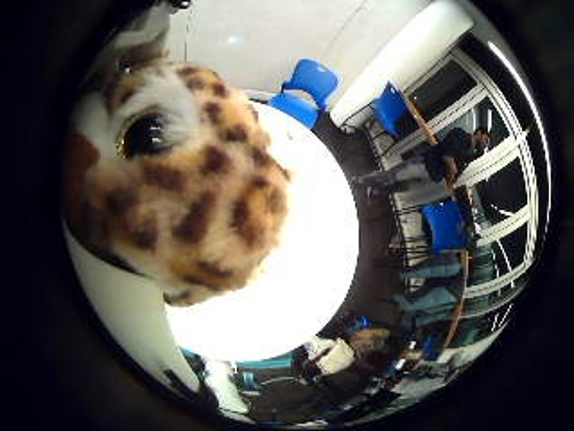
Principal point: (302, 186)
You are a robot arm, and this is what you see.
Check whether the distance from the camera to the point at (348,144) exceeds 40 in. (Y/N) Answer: Y
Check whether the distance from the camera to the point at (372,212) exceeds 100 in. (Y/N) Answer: N
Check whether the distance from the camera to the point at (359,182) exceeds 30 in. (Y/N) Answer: Y
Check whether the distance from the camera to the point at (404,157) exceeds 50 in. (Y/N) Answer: Y
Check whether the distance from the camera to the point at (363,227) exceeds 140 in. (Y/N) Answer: N
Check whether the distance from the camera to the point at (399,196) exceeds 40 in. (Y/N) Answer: Y
